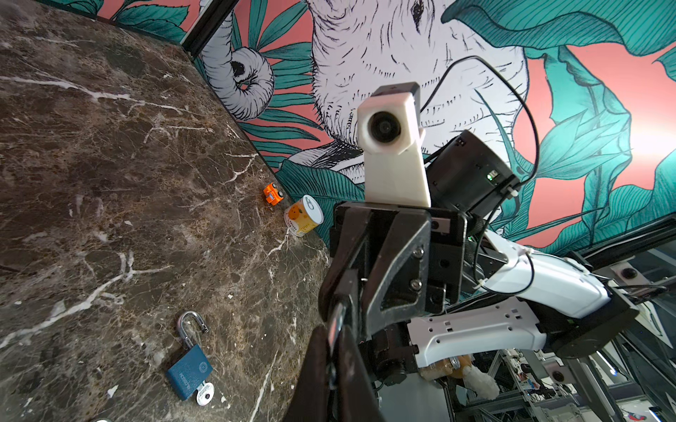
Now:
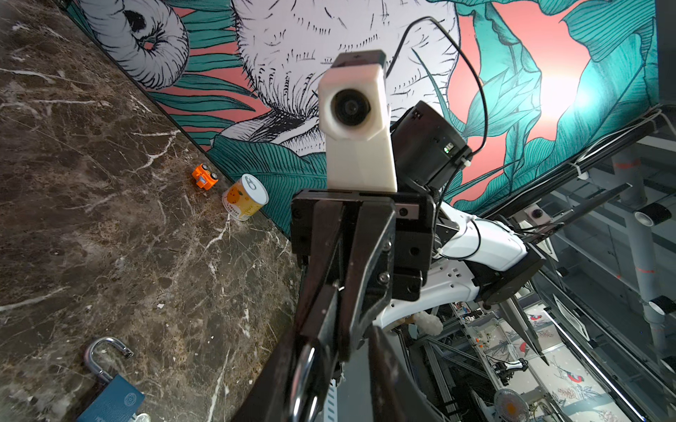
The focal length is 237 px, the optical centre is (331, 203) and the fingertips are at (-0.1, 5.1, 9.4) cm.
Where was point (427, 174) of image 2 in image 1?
[470, 201]
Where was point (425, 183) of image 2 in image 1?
[467, 209]
